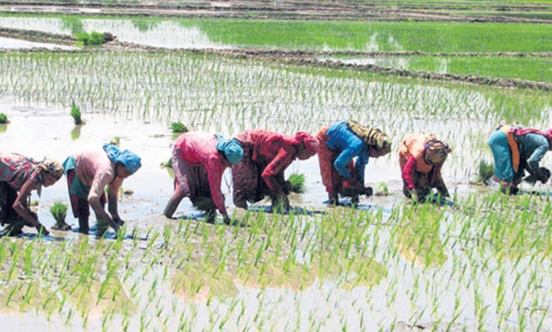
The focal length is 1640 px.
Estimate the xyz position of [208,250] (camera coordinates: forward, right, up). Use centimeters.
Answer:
(1111, -46, -57)

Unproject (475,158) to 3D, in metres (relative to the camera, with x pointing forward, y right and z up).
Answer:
(18.41, 2.24, 0.09)

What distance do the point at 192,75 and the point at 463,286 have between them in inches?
759

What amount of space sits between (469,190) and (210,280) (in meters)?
6.20

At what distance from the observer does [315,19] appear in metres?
57.4

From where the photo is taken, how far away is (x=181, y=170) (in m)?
12.7

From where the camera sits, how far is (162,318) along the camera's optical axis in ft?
28.6

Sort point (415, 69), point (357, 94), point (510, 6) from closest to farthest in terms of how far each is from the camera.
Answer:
point (357, 94) → point (415, 69) → point (510, 6)

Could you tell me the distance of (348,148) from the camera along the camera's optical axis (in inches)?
550

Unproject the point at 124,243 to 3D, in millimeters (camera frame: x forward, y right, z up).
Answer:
(11179, -1029, -526)

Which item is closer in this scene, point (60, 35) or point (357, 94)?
point (357, 94)

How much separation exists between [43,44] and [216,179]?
90.9ft

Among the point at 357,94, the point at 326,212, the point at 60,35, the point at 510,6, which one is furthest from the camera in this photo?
the point at 510,6

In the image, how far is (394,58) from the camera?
37502 mm

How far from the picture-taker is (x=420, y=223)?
1303 centimetres

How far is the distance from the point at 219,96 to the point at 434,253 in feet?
45.0

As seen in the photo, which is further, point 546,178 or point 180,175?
point 546,178

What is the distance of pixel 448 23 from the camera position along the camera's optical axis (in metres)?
57.7

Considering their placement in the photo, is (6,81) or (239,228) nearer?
(239,228)

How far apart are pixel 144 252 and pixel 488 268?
228cm

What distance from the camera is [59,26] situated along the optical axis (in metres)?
46.5

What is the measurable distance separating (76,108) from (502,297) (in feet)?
39.5

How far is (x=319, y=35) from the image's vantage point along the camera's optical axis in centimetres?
4697
